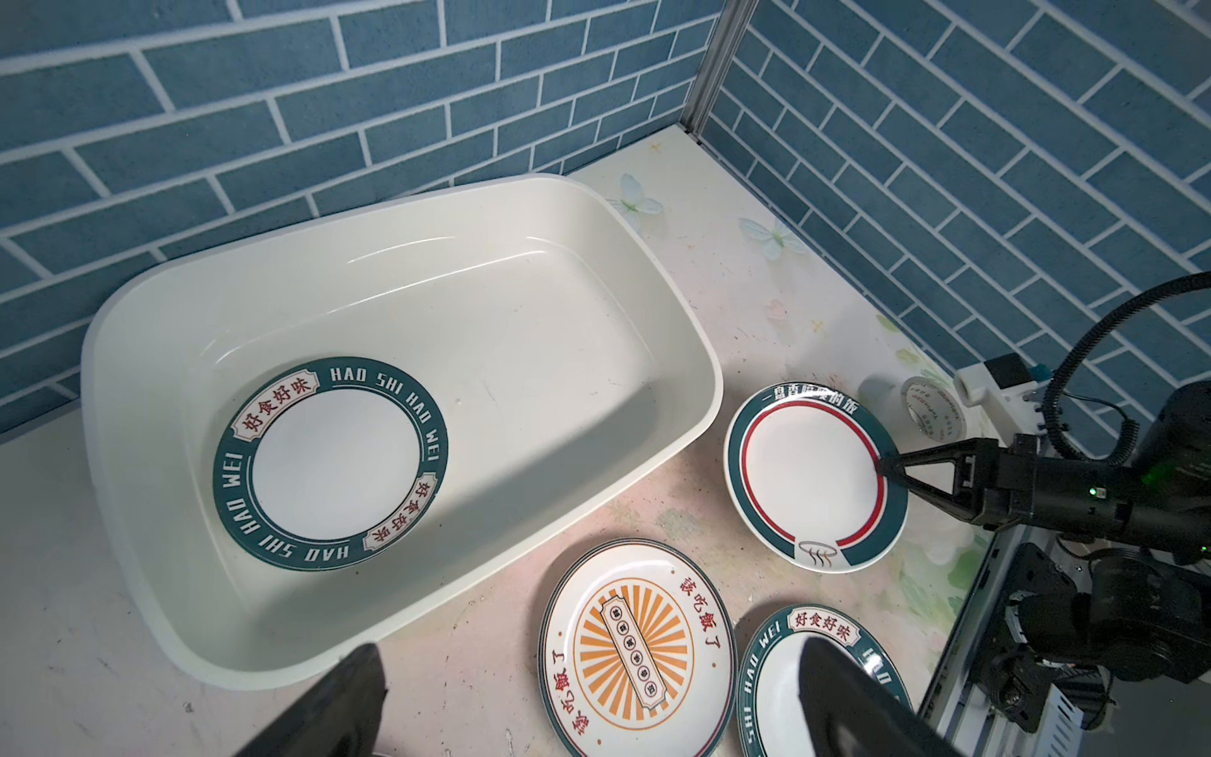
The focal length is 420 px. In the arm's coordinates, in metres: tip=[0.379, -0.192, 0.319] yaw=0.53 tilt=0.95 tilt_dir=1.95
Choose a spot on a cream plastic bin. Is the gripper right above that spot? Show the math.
Cream plastic bin: at (695, 405)
Spot straight below the gripper: (507, 651)
Offset right in the image ≈ 0.162 m
Offset up in the image ≈ 0.199 m
Image right, in the arm's axes = (cos(yaw), sin(yaw)) = (cos(0.53), sin(0.53)) = (0.863, 0.506)
Image up, in the arm's axes = (-sin(yaw), cos(yaw)) = (-0.506, 0.863)
Move = offset right × image right + offset up × image up = 0.162 × (0.863, 0.506) + 0.199 × (-0.506, 0.863) = (0.039, 0.254) m
Target = tip + move = (0.379, -0.192) + (0.039, 0.254) = (0.418, 0.062) m
Length of the move = √(0.039² + 0.254²) = 0.257 m
Lined up (within 0.02 m)? 0.257 ≥ 0.02, so no
